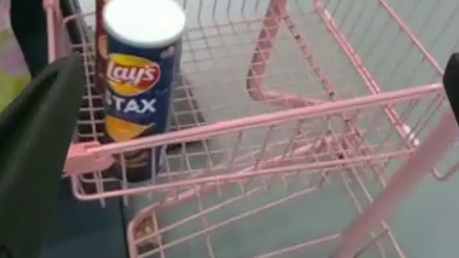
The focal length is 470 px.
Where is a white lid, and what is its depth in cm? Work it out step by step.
Position in the image: (144, 19)
Endpoints: (103, 19), (184, 19)
Size in pixels = 184 - 103 = 81 px
Physical size ≈ 6.4 cm
Depth = focal length × physical size / size in pixels = 470 × 6.4 / 81 = 37.1 cm
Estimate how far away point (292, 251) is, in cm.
103.8
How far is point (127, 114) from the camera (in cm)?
42.7
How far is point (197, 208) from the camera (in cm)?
109.6
